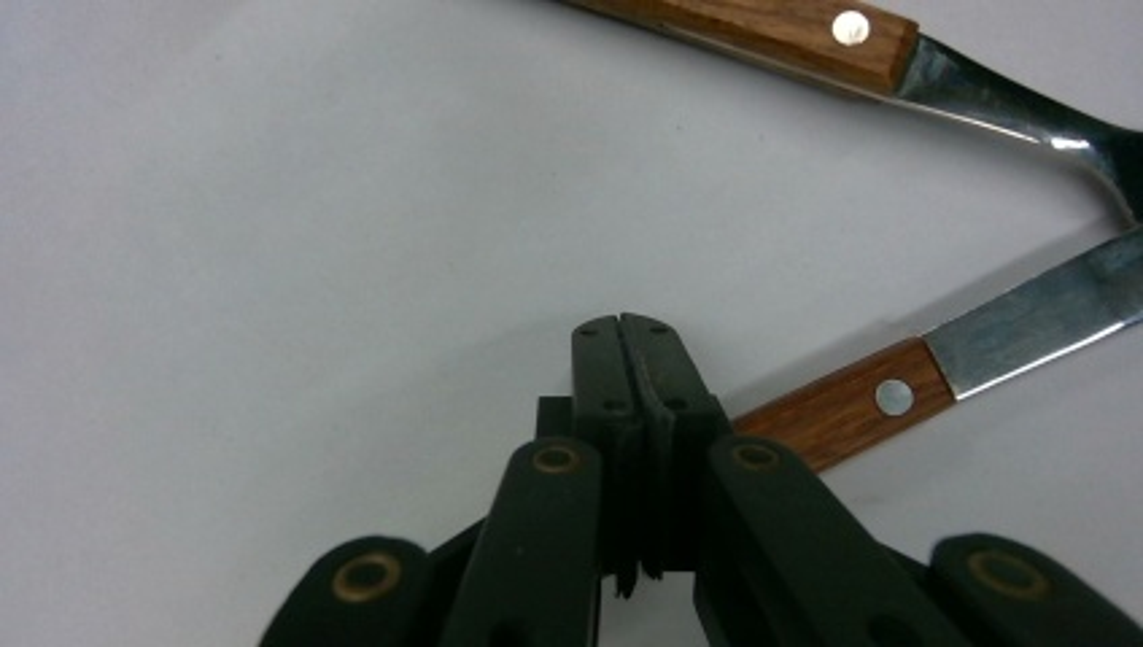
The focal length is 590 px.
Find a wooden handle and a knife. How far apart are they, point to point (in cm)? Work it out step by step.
Wooden handle: pixel (826, 421), depth ≈ 10.4 cm
Knife: pixel (1076, 303), depth ≈ 10.2 cm
Gap across the image ≈ 4.9 cm
Depth gap = 10.4 − 10.2 = 0.2 cm
Straight-line distance = √(gap across the image² + depth gap²) = √(4.9² + 0.2²) = 4.9 cm
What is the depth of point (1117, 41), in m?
0.11
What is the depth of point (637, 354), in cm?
8.6
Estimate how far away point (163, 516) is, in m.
0.12
